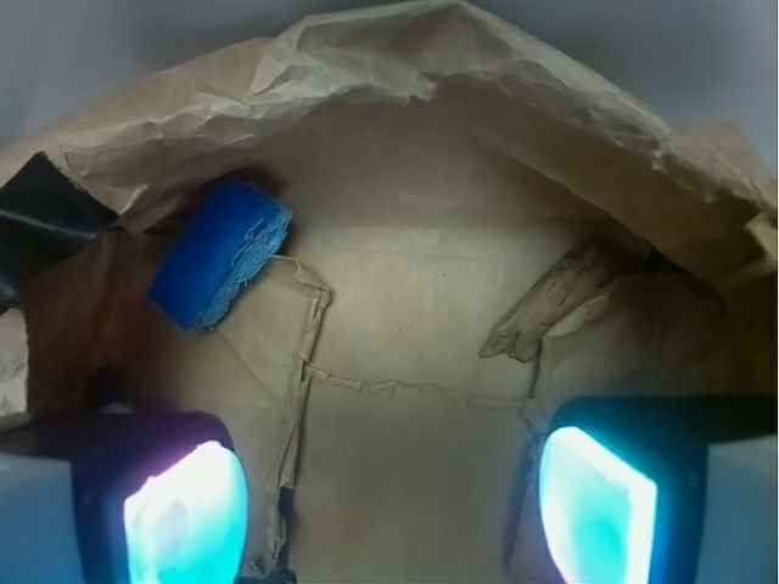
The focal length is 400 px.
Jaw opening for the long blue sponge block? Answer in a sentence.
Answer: I'd estimate 37 mm.
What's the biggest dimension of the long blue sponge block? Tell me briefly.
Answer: Around 72 mm long.
